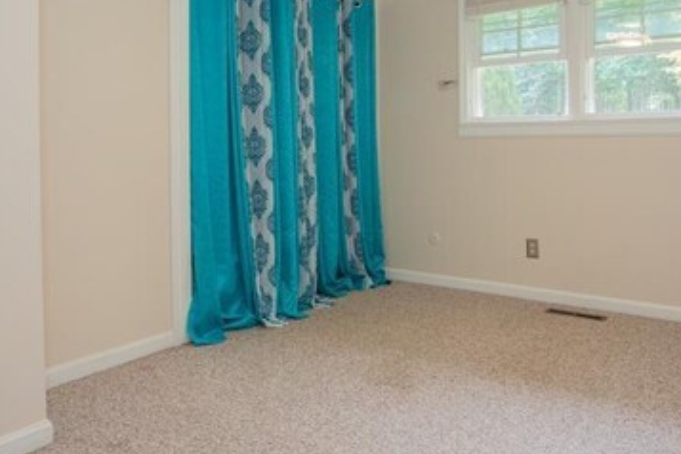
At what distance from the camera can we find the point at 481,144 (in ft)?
12.0

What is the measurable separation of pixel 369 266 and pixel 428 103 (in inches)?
49.8

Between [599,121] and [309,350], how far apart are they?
7.06 ft

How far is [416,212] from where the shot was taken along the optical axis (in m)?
4.05

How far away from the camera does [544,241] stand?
11.5 ft

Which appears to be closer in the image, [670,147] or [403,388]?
[403,388]

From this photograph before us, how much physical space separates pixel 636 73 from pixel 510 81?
80 cm

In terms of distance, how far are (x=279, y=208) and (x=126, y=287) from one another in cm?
95

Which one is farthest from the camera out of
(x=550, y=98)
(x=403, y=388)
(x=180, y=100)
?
(x=550, y=98)

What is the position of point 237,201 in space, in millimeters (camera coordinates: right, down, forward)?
(-562, -162, 3138)

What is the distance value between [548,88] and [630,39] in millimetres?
578

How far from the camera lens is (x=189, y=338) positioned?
3.04 meters

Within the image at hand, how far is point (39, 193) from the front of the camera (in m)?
1.96

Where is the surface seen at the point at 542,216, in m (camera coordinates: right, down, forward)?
(1.33, -0.08, 3.48)

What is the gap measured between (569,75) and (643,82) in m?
0.44

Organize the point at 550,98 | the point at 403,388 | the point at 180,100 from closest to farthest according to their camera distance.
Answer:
the point at 403,388
the point at 180,100
the point at 550,98

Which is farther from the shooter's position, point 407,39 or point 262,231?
point 407,39

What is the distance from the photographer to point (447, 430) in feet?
6.69

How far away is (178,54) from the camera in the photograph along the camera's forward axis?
2.83m

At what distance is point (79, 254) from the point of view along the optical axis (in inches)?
103

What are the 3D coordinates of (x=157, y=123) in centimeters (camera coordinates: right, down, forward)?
(-91, -54, 282)

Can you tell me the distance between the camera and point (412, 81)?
391 centimetres

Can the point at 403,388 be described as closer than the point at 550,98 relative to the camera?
Yes
